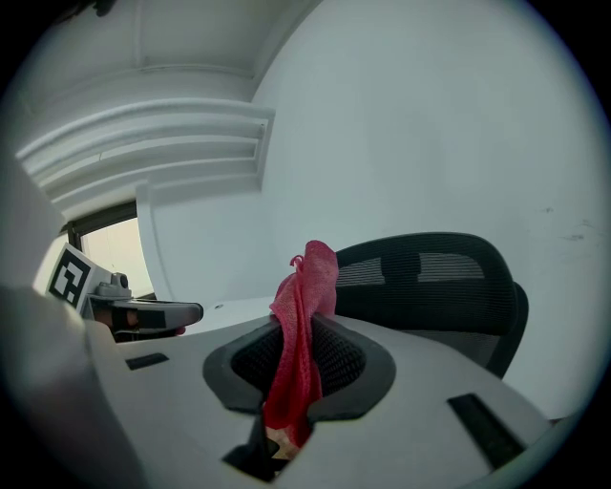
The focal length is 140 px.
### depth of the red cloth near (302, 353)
9.0 centimeters

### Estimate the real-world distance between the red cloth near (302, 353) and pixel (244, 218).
122.2 centimeters

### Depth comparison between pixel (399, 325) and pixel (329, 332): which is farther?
Pixel (399, 325)

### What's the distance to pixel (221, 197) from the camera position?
107.0 centimeters

